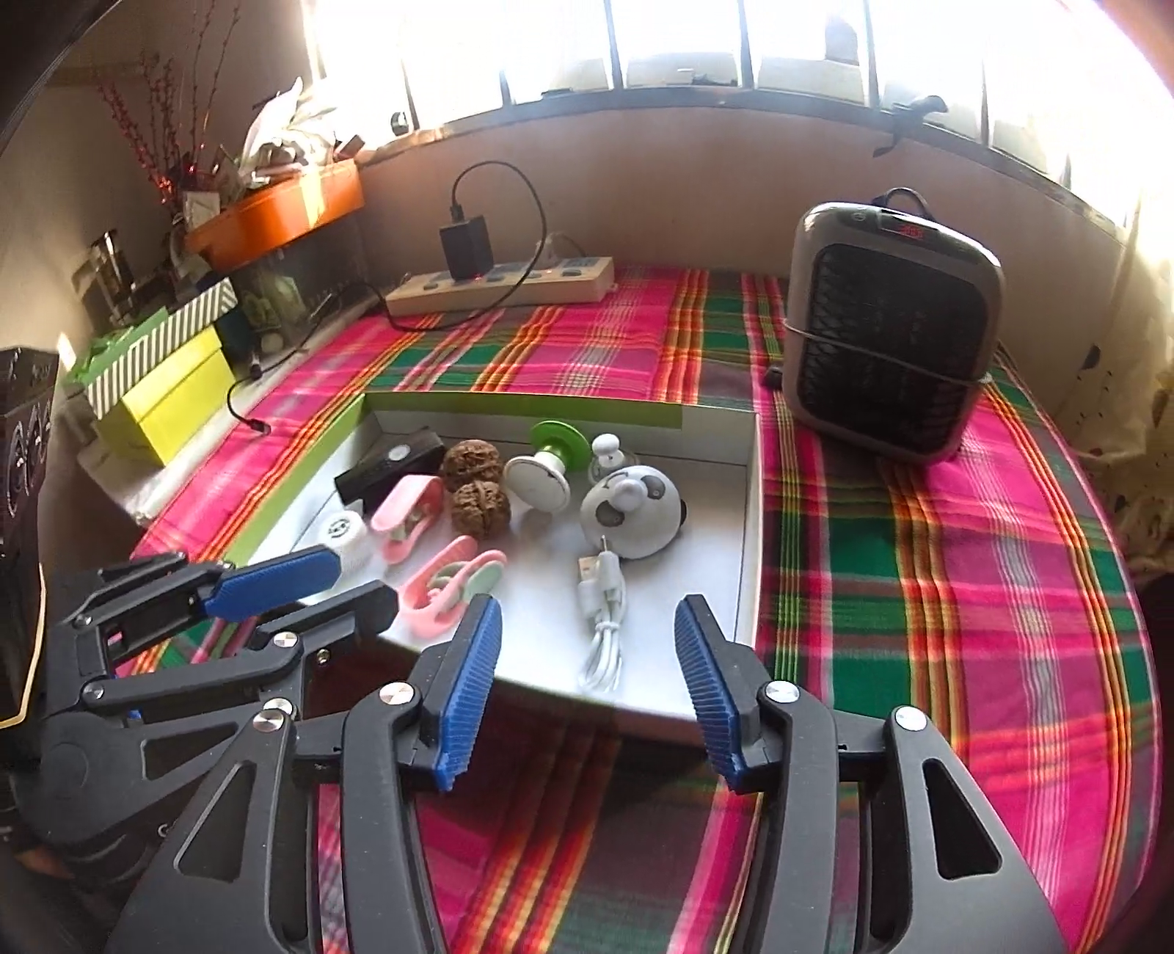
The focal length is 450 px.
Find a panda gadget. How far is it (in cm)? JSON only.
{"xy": [634, 505], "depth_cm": 18.8}
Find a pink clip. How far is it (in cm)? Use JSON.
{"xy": [447, 583], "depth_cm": 17.7}
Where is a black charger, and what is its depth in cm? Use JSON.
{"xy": [466, 249], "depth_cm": 41.2}
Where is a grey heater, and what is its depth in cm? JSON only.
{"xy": [888, 330], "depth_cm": 17.0}
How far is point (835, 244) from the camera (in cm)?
16.3
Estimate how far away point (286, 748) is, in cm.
5.8
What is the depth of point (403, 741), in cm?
6.8
